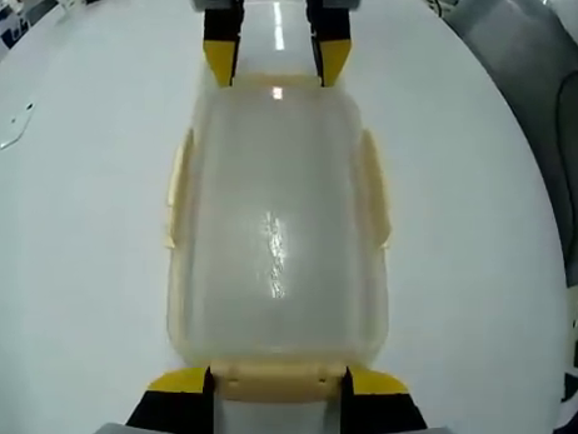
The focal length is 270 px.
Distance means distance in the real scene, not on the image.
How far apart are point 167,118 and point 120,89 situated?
8.0 cm

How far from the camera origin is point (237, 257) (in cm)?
12.6

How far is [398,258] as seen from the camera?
0.140 meters

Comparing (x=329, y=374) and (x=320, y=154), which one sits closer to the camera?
(x=329, y=374)

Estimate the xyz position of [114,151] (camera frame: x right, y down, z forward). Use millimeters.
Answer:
(-126, -52, 160)

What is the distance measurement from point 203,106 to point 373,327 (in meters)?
0.176

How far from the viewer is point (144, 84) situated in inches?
7.36

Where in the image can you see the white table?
(33,263)

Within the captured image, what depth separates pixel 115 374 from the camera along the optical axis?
107 millimetres

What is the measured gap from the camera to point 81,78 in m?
0.200

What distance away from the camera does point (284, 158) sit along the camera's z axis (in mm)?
148

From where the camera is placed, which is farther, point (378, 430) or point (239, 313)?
point (239, 313)

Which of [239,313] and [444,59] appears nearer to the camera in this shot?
[239,313]

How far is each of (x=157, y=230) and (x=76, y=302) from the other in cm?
7.4

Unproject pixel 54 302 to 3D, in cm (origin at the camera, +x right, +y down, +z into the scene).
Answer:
(-15.8, 5.1, 11.8)

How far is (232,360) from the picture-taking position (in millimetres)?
103

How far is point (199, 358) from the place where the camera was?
108 millimetres

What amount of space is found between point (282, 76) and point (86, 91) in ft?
0.655
